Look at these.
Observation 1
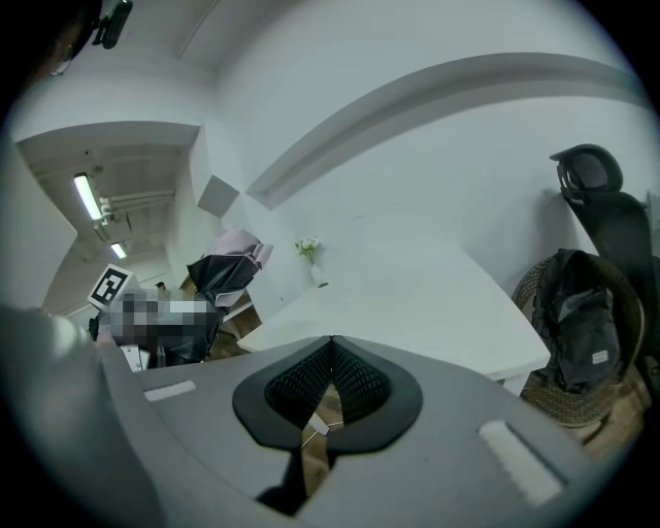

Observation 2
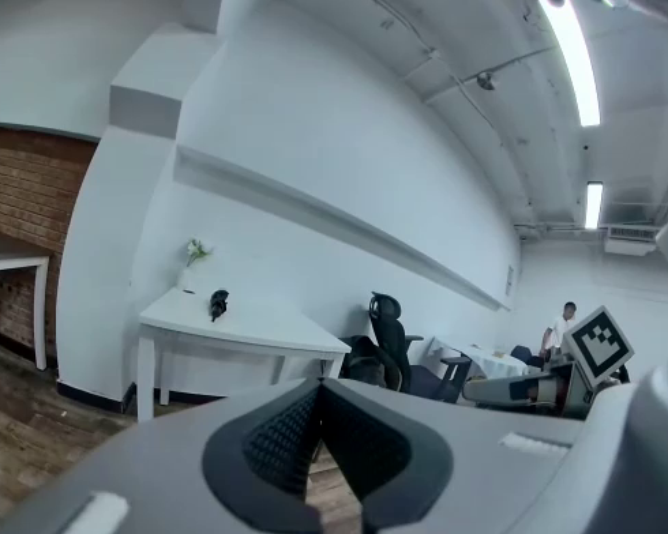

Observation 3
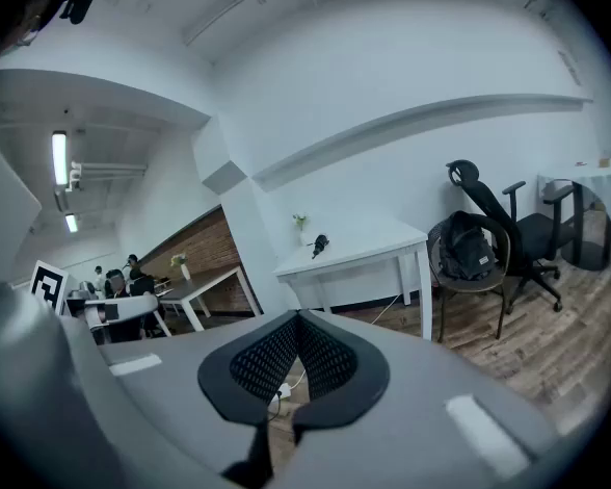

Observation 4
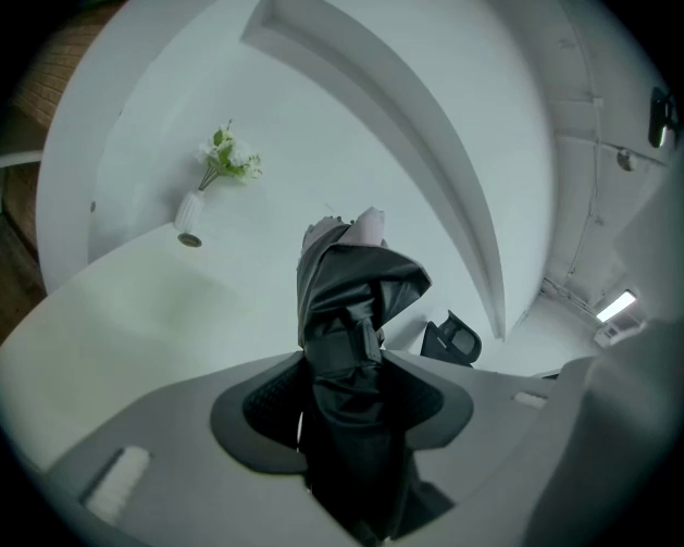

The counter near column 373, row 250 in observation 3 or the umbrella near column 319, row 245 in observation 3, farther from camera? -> The umbrella
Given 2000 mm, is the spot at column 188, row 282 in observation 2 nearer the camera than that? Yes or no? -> Yes
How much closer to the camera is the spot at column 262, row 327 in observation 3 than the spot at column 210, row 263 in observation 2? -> 957 mm
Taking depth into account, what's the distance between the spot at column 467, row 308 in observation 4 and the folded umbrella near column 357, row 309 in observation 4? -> 1574 mm
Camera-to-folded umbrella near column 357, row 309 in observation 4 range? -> 100 mm
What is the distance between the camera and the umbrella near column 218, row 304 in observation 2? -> 742 mm
